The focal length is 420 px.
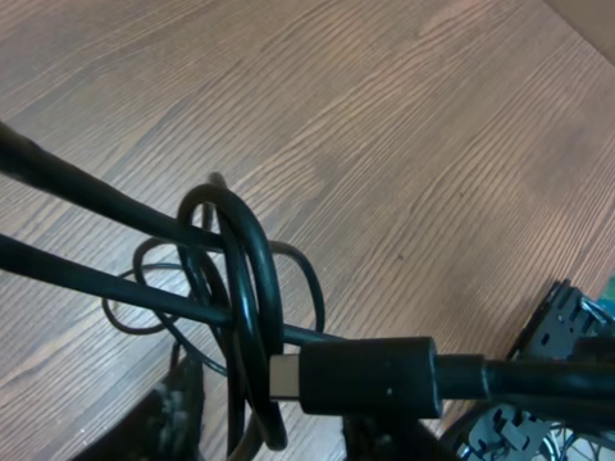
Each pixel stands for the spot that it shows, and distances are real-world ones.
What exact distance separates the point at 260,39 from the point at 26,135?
1.008 feet

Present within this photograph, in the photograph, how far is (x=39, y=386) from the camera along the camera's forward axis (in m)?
0.365

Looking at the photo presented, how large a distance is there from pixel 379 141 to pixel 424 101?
0.102 meters

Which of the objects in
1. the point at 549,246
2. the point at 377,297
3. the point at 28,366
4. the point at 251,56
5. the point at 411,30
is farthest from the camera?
the point at 411,30

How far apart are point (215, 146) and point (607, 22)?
2.190ft

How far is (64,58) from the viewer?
0.462m

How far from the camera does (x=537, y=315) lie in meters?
0.528

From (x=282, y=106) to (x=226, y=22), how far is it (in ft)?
0.460

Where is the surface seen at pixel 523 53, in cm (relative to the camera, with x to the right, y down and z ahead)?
(33.7, -27.8, 67.2)

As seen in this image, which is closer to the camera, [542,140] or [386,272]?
[386,272]

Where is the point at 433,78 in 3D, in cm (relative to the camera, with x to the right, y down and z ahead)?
(17.9, -21.7, 60.6)

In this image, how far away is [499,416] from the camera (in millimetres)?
454

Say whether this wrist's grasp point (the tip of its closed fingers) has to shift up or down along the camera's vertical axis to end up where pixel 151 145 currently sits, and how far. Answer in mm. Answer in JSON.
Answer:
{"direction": "up", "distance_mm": 131}

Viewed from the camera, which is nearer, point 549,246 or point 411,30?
point 549,246

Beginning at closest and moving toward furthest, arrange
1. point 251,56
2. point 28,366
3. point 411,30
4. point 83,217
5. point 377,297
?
point 28,366 < point 83,217 < point 377,297 < point 251,56 < point 411,30

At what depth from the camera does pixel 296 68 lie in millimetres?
546

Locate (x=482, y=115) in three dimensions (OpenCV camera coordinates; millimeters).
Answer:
(248, -164, 611)

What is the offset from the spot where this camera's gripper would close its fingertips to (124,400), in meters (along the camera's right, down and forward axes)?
(-0.166, 0.128, 0.288)

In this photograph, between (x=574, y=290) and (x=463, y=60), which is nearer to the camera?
(x=574, y=290)

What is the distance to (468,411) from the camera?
1.556ft

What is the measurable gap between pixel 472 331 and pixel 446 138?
0.255 meters

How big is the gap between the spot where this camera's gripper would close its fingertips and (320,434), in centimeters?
37.4

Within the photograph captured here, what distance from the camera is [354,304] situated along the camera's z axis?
0.475 meters

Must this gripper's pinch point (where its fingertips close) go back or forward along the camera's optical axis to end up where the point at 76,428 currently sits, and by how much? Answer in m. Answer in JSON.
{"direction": "forward", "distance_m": 0.270}

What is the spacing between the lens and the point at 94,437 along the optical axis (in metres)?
0.367

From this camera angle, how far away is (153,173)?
0.453 m

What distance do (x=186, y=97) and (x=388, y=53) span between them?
29.6 cm
